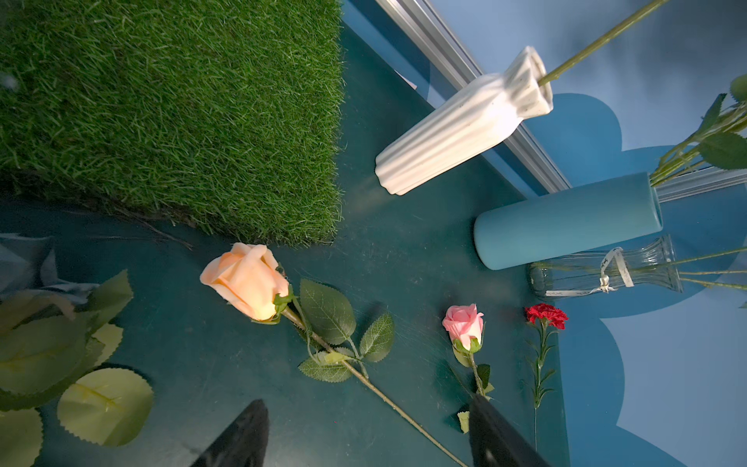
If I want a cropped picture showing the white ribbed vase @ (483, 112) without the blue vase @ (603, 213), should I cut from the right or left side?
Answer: right
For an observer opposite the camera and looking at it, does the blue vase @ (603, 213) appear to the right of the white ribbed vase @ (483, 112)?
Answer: no
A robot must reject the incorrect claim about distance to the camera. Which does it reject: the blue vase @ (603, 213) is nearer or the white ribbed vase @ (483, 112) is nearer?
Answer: the blue vase is nearer
